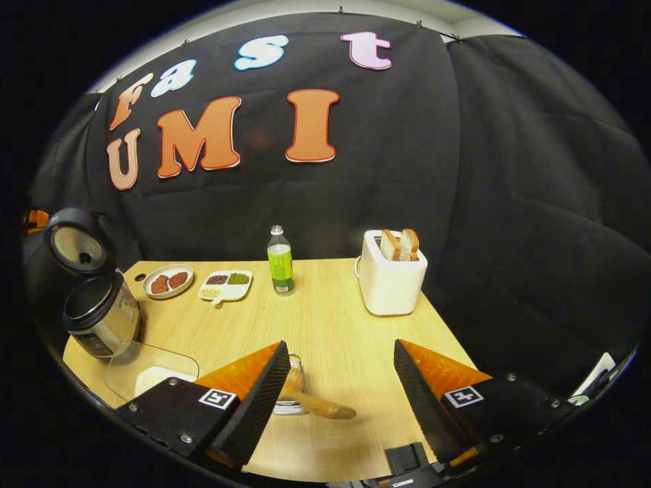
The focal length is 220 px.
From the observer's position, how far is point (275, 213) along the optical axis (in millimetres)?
721

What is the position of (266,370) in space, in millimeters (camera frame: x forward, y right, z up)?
(98, -34, -79)

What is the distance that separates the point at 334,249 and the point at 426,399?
724 mm

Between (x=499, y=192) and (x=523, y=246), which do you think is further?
(x=499, y=192)

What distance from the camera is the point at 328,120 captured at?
1.935 ft

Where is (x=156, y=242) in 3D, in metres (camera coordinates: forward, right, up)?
(0.713, -0.712, 0.014)

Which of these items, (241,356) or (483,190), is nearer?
(241,356)

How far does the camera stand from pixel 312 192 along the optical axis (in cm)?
69.5

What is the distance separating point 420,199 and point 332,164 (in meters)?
0.34

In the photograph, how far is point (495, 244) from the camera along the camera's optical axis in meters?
0.55

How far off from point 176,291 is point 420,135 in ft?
3.20

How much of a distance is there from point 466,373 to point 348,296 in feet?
1.56

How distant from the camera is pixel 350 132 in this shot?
0.61m

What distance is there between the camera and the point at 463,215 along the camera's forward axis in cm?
67.7

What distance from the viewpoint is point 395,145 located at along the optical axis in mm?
631

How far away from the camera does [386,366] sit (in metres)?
0.32

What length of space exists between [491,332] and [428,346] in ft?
1.35

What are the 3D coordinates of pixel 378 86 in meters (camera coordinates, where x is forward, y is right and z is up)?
(0.537, 0.168, 0.612)

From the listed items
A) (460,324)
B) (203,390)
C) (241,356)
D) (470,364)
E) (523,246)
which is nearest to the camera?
(203,390)

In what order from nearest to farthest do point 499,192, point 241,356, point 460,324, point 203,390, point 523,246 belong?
1. point 203,390
2. point 241,356
3. point 523,246
4. point 499,192
5. point 460,324

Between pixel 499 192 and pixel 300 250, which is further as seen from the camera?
pixel 300 250

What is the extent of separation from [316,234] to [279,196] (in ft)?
0.64

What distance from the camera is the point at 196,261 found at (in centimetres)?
76.0
